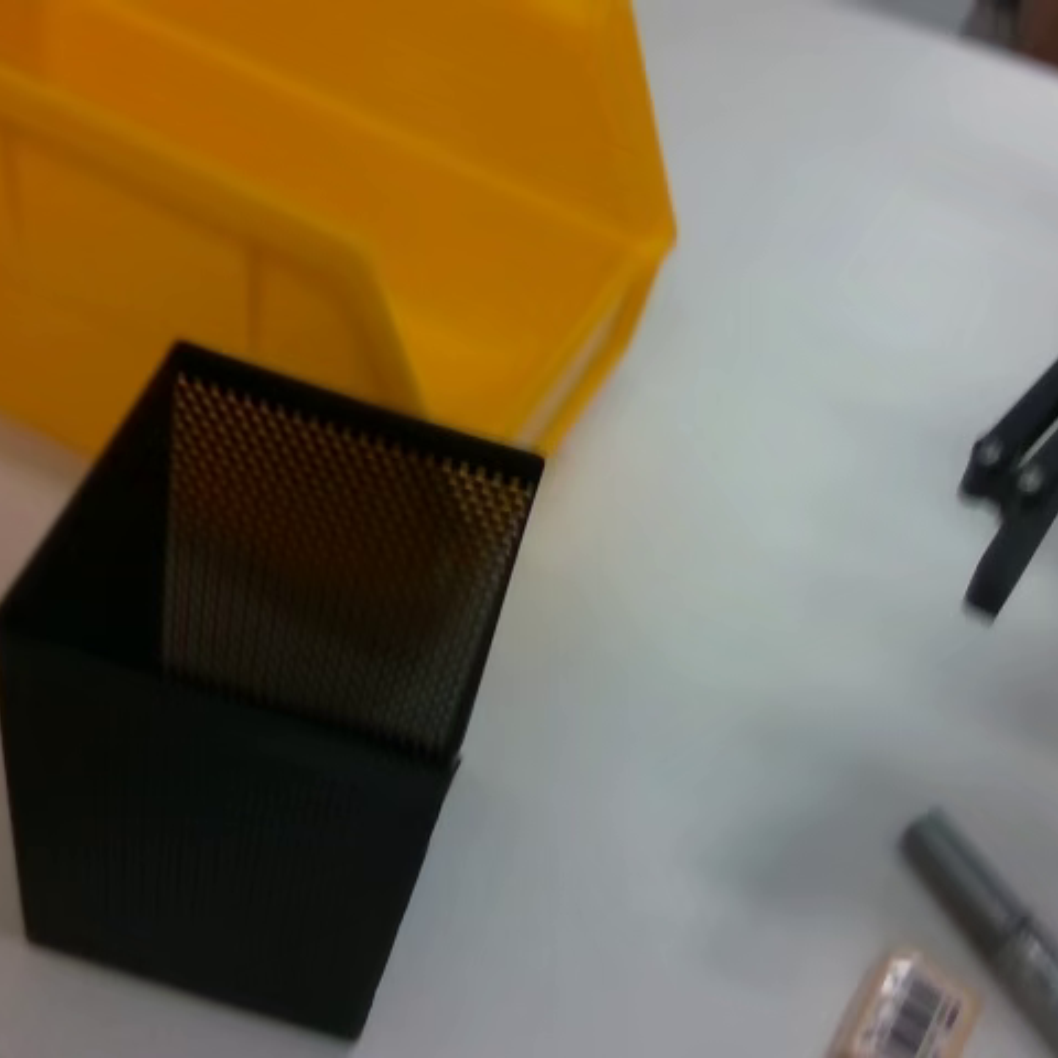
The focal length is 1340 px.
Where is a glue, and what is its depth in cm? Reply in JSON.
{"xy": [1026, 948], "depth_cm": 31.3}
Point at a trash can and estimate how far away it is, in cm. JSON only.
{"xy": [243, 199], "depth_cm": 26.3}
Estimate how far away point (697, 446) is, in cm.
42.4
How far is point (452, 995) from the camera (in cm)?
28.9
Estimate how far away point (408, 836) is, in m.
0.213
